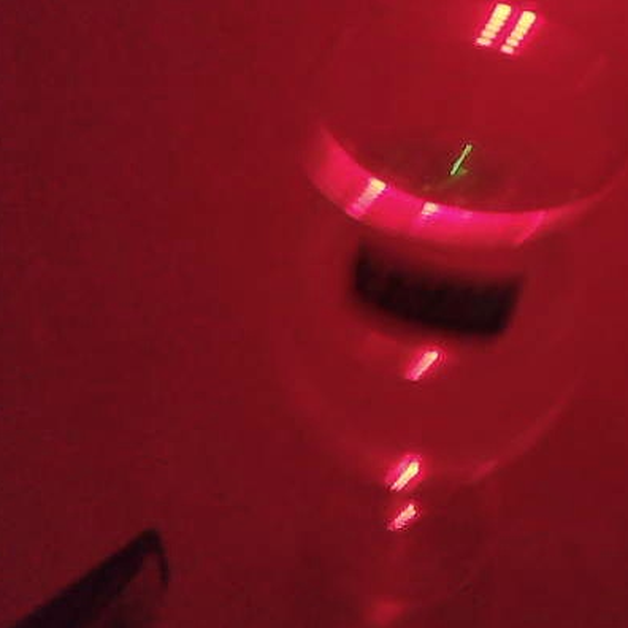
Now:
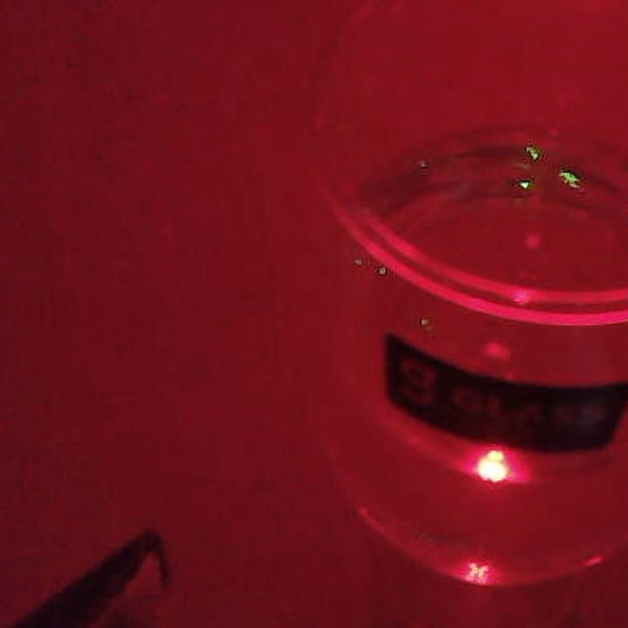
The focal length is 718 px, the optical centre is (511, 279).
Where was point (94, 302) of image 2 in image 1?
[45, 296]
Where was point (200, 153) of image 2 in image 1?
[154, 167]
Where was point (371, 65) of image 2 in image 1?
[319, 99]
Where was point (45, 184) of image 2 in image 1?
[1, 188]
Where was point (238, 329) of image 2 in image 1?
[184, 326]
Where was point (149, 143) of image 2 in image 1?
[105, 156]
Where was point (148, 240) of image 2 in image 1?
[100, 243]
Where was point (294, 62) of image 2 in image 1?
[246, 92]
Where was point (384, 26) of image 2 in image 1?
[332, 65]
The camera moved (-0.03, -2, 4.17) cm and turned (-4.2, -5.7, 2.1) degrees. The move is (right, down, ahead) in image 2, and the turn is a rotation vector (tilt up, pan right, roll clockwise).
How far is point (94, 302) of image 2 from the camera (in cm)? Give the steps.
Match in image 1: (45, 296)
Lens distortion: small
Corrected for the turn = (45, 296) rotated by (4.2, 5.7, -2.1) degrees = (141, 259)
Shift in x = 141 - 94 = 47 px
Pixels from centre = 141 - 511 = -370 px
Depth = (focal length * move right - pixels from centre * move ahead) / shift = (718 * (-0.03) - (-370) * 4.17) / 47 = (-21.54 - (-1542.9)) / 47 = 1521.36 / 47 = 32.4 cm
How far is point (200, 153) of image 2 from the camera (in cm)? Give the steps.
Match in image 1: (154, 167)
Lens distortion: small
Corrected for the turn = (154, 167) rotated by (4.2, 5.7, -2.1) degrees = (231, 130)
Shift in x = 231 - 200 = 31 px
Pixels from centre = 231 - 511 = -280 px
Depth = (focal length * move right - pixels from centre * move ahead) / shift = (718 * (-0.03) - (-280) * 4.17) / 31 = (-21.54 - (-1167.6)) / 31 = 1146.06 / 31 = 37.0 cm
